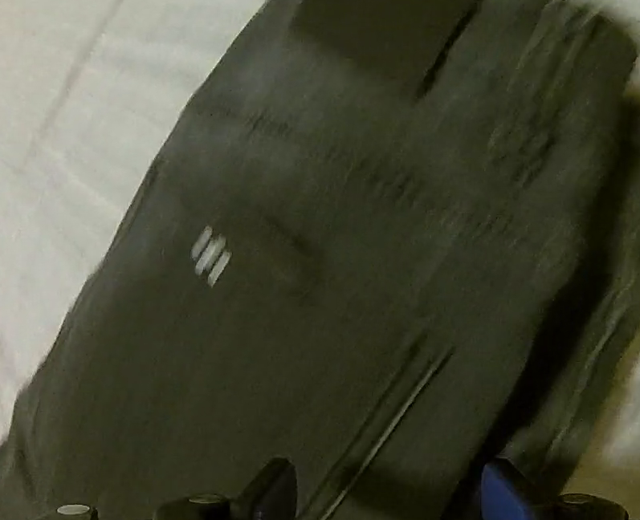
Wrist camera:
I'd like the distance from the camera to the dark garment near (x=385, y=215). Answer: Looks like 0.175 m.
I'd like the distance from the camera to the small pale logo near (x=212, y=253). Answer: Looks like 0.205 m.
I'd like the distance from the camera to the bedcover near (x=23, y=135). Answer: Looks like 0.459 m.
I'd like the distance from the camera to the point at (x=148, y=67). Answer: Looks like 0.362 m.
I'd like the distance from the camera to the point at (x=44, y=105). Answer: Looks like 0.449 m.
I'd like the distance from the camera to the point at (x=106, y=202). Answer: Looks like 0.349 m.
